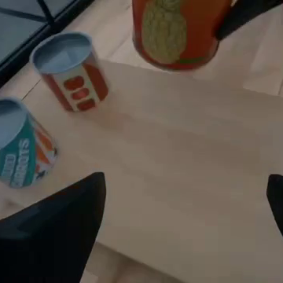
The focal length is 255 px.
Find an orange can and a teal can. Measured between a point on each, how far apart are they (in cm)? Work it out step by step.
Orange can: pixel (77, 70), depth ~ 24.7 cm
Teal can: pixel (5, 145), depth ~ 20.3 cm
Offset across the image ~ 8.4 cm
Depth offset = 24.7 - 20.3 = 4.4 cm
Straight-line distance = sqrt(offset across the image**2 + depth offset**2) = sqrt(8.4**2 + 4.4**2) = 9.5 cm
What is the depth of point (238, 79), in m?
0.35
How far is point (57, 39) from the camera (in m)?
0.27
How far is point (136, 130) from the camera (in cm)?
26.4
